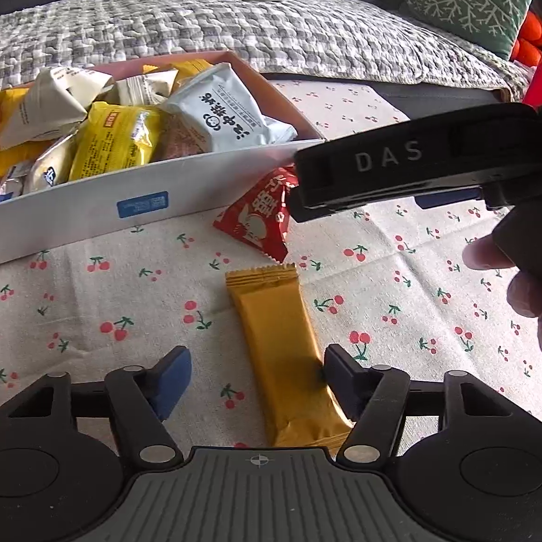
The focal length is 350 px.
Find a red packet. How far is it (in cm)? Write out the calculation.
Pixel: (256, 220)
Edge pixels: (247, 244), (289, 167)
Size in pixels = sqrt((289 - 247)^2 + (244 - 167)^2) = 88 px
Physical size ≈ 5.5 cm
Distance from the camera = focal length * physical size / size in pixels = 350 * 5.5 / 88 = 21.9 cm
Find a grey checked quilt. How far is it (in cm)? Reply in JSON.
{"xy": [316, 34], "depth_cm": 39.0}
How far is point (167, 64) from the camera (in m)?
0.278
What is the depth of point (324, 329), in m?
0.189
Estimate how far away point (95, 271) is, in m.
0.190
